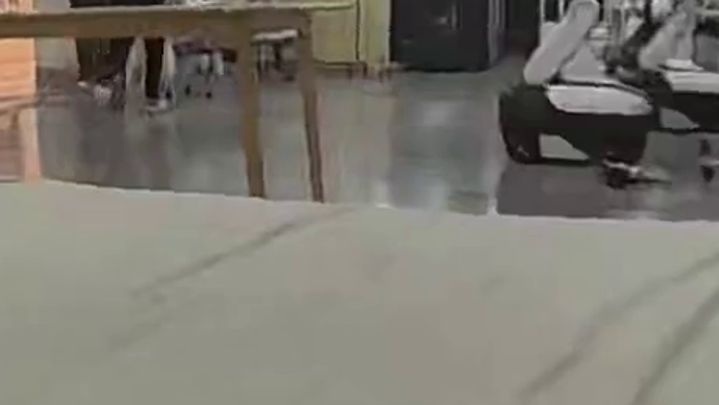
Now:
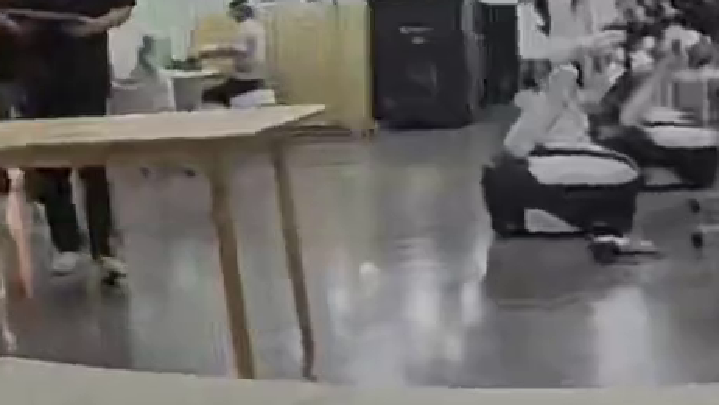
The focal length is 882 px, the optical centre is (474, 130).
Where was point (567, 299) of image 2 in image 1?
[575, 215]
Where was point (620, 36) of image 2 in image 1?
out of view
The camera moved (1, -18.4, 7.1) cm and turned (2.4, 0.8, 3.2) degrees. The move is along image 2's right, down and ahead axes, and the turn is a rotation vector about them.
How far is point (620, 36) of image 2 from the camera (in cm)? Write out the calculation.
Same point in image 1: out of view, so can't triangulate
Estimated depth ≈ 404.1 cm
